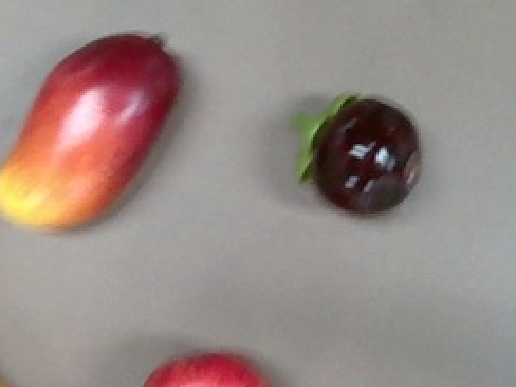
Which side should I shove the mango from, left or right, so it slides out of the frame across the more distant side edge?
left
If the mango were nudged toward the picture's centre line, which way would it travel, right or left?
right
